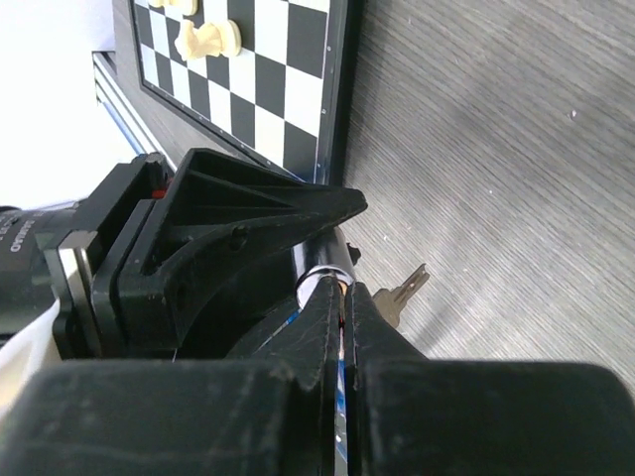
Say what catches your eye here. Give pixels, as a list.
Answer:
- spare silver key (403, 288)

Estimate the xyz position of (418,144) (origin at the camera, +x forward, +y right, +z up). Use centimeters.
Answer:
(23.6, 5.7, 5.2)

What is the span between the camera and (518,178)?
19.5 centimetres

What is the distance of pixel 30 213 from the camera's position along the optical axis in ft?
0.501

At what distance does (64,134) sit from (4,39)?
0.540ft

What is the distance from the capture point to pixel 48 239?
120 millimetres

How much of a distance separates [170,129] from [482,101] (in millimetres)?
399

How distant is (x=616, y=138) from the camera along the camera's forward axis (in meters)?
0.158

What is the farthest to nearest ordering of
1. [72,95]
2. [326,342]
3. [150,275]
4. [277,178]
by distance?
[72,95]
[277,178]
[150,275]
[326,342]

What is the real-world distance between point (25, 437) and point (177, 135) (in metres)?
0.499

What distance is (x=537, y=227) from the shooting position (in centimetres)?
19.5

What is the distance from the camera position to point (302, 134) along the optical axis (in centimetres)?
28.2

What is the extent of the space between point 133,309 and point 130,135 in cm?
58.3

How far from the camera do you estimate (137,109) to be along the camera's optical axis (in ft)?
1.888

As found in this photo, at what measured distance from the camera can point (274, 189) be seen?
19.4 centimetres

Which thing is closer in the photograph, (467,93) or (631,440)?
(631,440)

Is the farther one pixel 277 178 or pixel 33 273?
pixel 277 178

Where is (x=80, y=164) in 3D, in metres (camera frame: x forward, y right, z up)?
(0.770, -0.405, 0.127)
